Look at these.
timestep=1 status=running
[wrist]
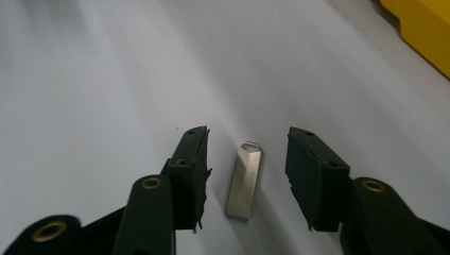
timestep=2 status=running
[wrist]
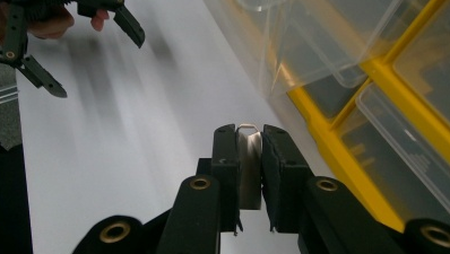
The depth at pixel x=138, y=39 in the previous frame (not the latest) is 0.163 metres.
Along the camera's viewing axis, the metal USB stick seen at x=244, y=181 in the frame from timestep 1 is 0.117 metres out.
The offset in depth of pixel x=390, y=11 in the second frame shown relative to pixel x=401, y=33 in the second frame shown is -0.020 metres.
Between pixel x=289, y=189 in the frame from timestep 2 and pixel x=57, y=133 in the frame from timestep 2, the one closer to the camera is pixel x=289, y=189 in the frame from timestep 2.
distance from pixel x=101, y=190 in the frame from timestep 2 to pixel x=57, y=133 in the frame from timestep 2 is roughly 0.089 metres
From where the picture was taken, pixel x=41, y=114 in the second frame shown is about 0.281 metres away.
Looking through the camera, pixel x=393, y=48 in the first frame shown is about 0.150 metres away.
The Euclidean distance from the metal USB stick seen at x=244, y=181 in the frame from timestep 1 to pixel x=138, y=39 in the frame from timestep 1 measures 0.124 metres.
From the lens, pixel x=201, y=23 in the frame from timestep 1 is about 0.167 metres away.
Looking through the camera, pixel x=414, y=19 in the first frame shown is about 0.139 metres away.
